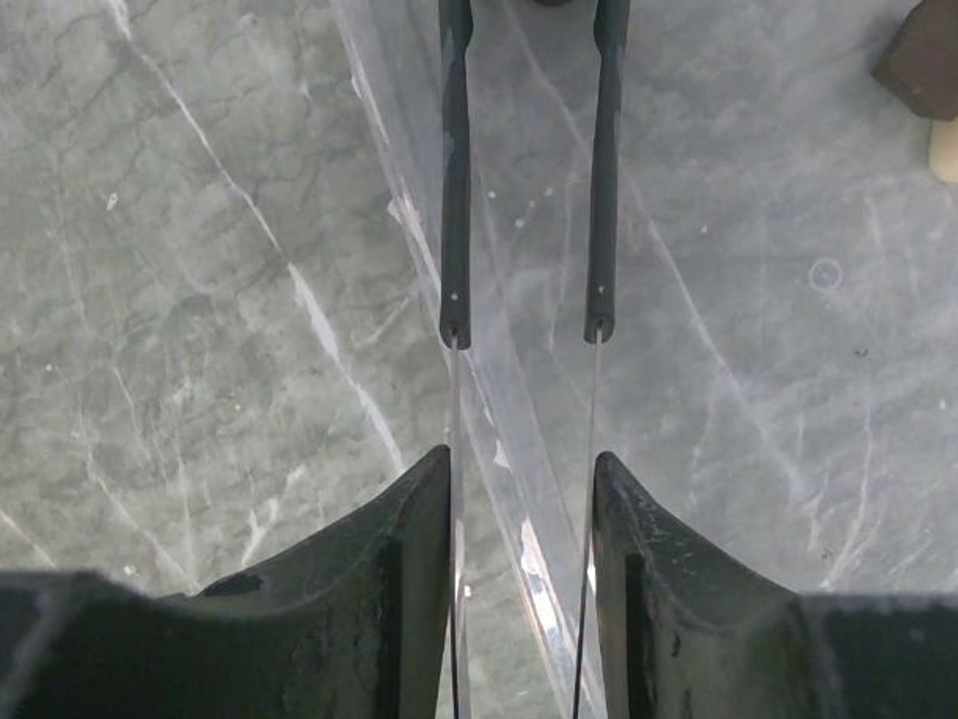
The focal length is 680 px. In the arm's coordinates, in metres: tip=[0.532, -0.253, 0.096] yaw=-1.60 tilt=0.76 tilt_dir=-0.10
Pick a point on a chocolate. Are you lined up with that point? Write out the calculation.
Chocolate: at (946, 47)
Spot straight below the gripper: (520, 404)
Offset right in the image ≈ 0.120 m
Offset up in the image ≈ 0.107 m
Image right, in the arm's axes = (cos(yaw), sin(yaw)) = (cos(-1.60), sin(-1.60)) = (-0.029, -1.000)
Image up, in the arm's axes = (-sin(yaw), cos(yaw)) = (1.000, -0.029)
Move = offset right * image right + offset up * image up = 0.120 * (-0.029, -1.000) + 0.107 * (1.000, -0.029) = (0.104, -0.123) m
Goal = tip + move = (0.532, -0.253) + (0.104, -0.123) = (0.636, -0.376) m
Length of the move = sqrt(0.104^2 + (-0.123)^2) = 0.161 m
Lined up (within 0.02 m)? 0.161 >= 0.02, so no
